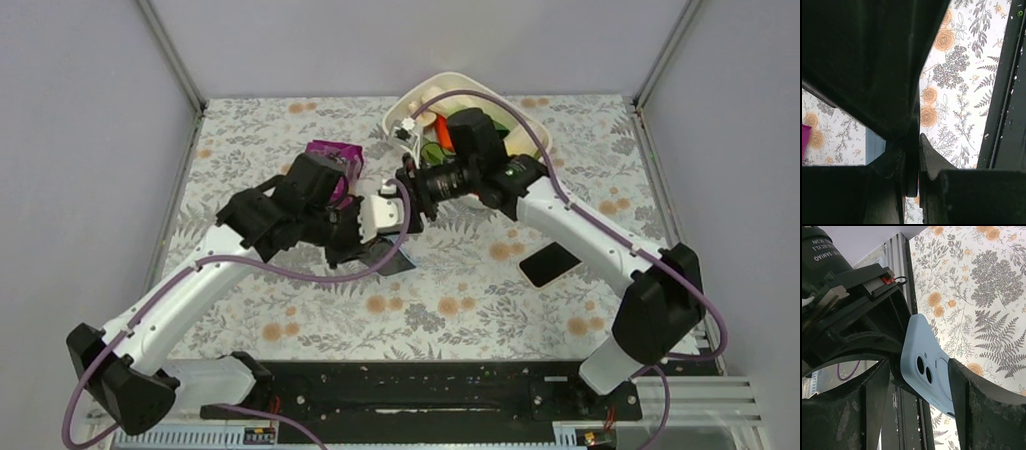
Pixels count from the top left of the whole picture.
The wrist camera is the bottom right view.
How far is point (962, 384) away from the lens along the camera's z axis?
0.325 feet

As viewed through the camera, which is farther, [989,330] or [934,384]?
[989,330]

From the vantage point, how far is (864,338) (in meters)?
0.118

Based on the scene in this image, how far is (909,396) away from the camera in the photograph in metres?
0.447

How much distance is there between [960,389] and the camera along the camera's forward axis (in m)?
0.105

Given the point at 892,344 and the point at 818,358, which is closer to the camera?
the point at 818,358

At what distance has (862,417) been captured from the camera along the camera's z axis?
0.084m

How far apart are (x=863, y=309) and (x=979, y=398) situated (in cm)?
9.0

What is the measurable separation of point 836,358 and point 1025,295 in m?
0.362

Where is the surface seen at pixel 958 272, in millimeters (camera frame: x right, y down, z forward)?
(112, -163, 455)

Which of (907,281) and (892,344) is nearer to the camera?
(892,344)

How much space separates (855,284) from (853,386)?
0.209 ft

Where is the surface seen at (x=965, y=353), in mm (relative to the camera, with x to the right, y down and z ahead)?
(110, 34, 392)

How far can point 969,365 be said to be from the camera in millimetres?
379

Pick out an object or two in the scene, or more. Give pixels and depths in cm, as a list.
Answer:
- phone case [924, 368]: 15.8 cm

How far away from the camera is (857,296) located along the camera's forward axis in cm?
13.4

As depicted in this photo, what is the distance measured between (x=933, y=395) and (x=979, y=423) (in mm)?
98

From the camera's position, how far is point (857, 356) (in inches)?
6.01
